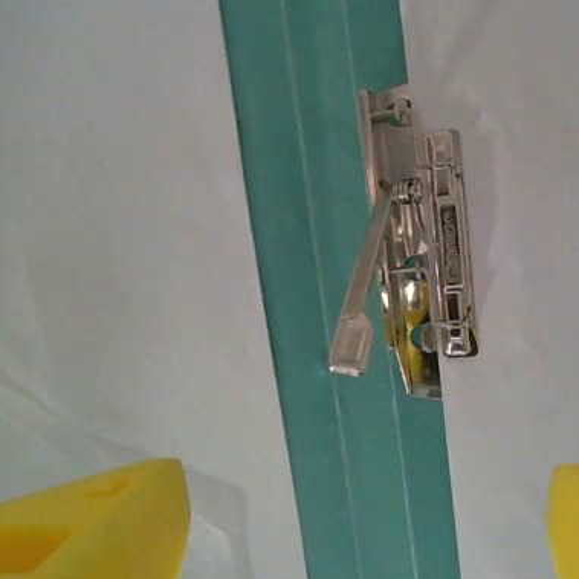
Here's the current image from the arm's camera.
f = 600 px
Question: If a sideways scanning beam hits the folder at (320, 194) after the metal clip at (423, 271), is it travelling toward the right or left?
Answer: Left.

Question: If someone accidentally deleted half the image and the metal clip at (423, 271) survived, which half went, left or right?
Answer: Left.

